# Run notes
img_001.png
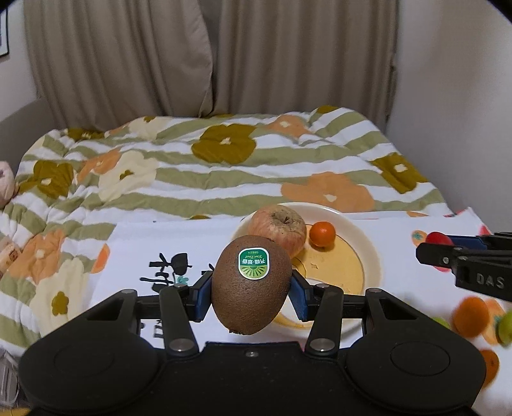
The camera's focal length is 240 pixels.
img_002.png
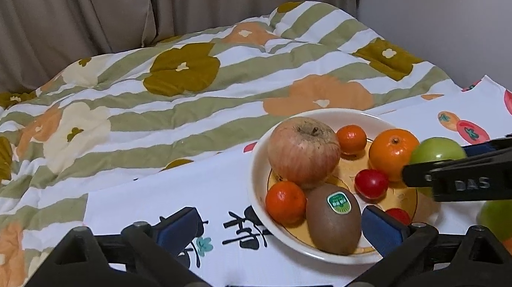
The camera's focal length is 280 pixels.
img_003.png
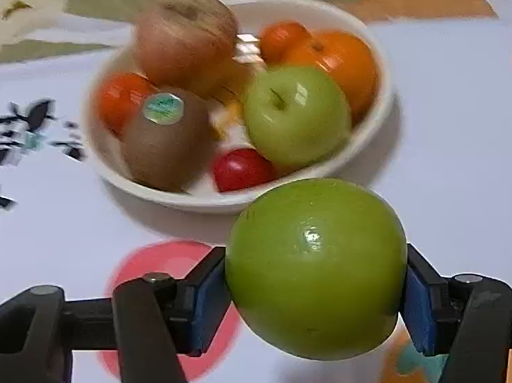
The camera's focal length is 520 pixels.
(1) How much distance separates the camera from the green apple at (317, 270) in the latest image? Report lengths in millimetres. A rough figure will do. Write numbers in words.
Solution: one hundred seventeen millimetres
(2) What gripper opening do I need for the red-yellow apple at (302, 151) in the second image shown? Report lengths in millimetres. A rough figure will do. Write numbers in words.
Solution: sixty-seven millimetres
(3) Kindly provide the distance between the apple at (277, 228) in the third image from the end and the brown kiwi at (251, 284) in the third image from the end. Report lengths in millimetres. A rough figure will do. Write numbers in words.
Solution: one hundred forty-three millimetres
